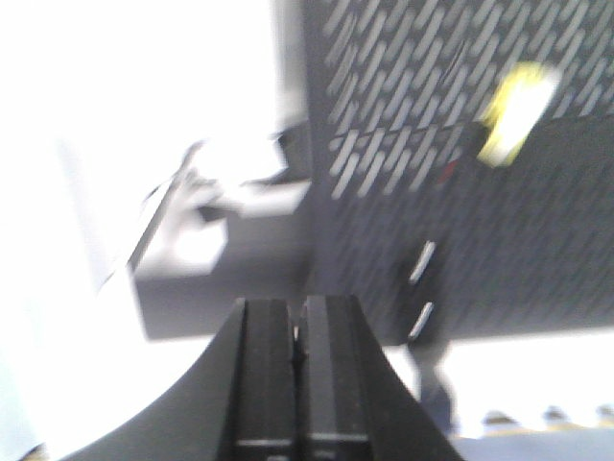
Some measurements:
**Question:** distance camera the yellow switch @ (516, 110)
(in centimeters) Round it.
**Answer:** 28cm

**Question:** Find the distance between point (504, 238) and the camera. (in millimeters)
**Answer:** 311mm

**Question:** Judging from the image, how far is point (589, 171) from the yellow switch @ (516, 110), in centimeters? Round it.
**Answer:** 7cm

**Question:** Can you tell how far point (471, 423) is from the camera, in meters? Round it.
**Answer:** 0.34m

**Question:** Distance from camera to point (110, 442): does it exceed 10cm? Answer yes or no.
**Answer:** no

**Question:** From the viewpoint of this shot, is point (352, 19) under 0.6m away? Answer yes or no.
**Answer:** yes

